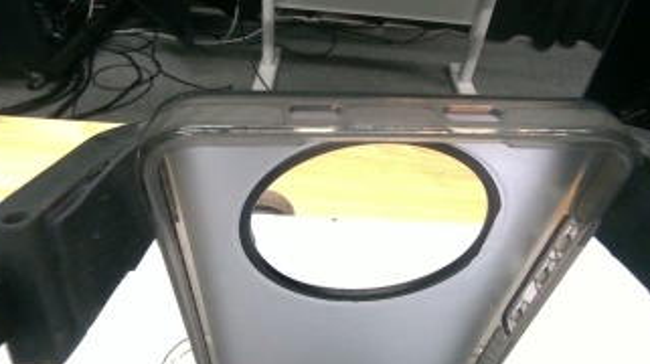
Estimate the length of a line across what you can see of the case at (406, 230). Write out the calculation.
Physical size ≈ 7.6 cm
Endpoints: (156, 230), (592, 230)
Size in pixels = 592 − 156 = 436 px
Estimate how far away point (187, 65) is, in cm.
168.4
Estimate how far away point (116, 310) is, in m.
0.213
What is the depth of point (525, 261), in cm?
8.6
